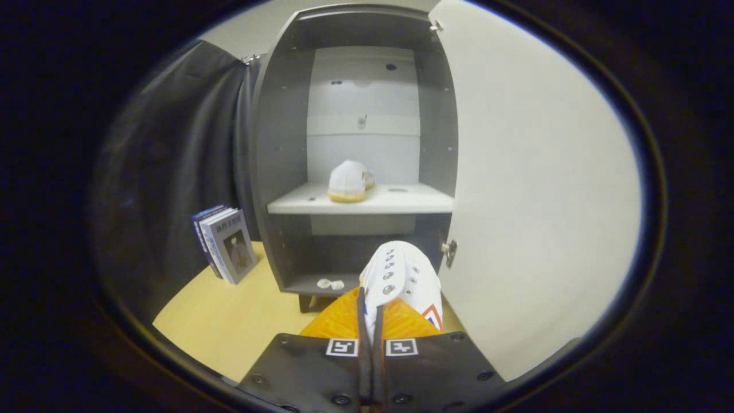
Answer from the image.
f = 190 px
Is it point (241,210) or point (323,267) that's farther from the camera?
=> point (241,210)
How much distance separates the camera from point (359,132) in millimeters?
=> 510 millimetres
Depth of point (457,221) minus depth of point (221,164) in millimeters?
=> -345 millimetres
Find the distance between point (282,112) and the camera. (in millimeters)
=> 319 millimetres
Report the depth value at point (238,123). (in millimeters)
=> 665 millimetres
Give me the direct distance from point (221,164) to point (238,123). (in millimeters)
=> 267 millimetres
